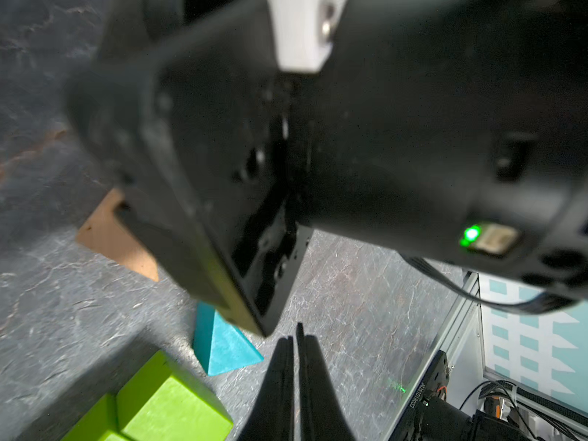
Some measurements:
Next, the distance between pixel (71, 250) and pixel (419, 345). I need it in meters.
The distance is about 0.45 m.
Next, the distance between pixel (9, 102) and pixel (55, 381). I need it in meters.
The distance is about 0.13 m.
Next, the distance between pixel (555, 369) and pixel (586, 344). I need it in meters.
The distance is about 0.10 m.
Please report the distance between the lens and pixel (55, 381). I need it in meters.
About 0.13 m.
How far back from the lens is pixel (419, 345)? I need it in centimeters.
About 40 cm from the camera.
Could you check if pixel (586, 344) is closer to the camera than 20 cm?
No.
